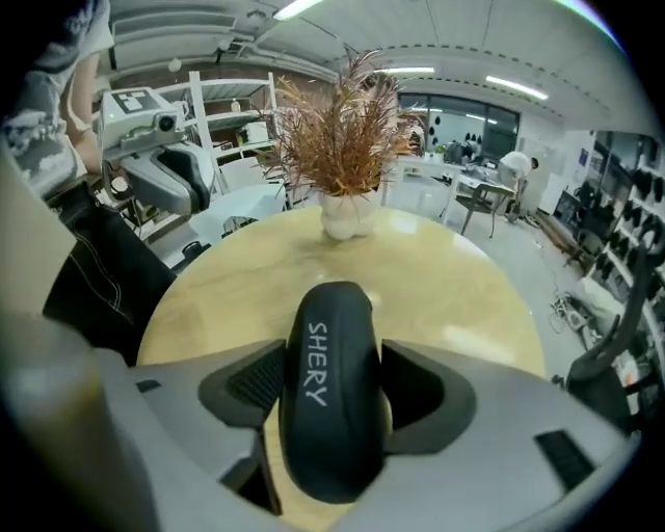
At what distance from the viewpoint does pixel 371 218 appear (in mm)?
253

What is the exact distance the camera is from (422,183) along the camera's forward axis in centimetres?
123.9

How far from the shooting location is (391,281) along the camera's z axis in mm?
194

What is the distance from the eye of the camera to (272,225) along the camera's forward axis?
35.3 cm

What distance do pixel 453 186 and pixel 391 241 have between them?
4.432 feet

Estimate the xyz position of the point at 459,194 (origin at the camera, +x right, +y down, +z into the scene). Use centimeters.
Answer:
(162.2, -86.4, 157.1)

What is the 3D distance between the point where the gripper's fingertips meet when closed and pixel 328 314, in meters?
0.02

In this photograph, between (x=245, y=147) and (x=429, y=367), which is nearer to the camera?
(x=429, y=367)

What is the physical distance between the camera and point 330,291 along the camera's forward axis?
0.12m

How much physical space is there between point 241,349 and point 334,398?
6.2 centimetres

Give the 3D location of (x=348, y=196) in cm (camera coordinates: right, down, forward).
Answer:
(2.4, -9.7, 21.9)

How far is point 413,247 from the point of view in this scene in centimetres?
24.2

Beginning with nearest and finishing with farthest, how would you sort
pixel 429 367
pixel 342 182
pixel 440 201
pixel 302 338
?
1. pixel 429 367
2. pixel 302 338
3. pixel 342 182
4. pixel 440 201

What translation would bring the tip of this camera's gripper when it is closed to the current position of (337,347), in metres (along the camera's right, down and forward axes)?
(0.010, 0.003, -0.012)

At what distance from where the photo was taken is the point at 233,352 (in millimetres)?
76

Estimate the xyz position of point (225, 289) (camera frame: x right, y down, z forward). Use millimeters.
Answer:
(-159, 40, 207)

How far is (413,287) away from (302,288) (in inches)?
5.53

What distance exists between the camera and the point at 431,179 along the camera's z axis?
1344 millimetres

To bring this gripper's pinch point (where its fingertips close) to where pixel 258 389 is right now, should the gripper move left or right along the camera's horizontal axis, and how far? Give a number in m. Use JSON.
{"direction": "left", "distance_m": 0.035}

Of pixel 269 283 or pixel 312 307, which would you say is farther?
pixel 269 283

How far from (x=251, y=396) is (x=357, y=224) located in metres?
0.25

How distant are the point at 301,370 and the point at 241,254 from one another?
10.23 inches

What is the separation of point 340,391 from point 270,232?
323mm

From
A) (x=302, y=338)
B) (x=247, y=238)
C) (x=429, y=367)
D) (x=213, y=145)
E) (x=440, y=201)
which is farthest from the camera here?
(x=440, y=201)

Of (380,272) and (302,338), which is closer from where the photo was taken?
(302,338)

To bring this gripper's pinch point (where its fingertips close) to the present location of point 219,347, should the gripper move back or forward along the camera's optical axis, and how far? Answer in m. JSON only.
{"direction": "forward", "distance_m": 0.032}

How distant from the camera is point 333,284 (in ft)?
0.42
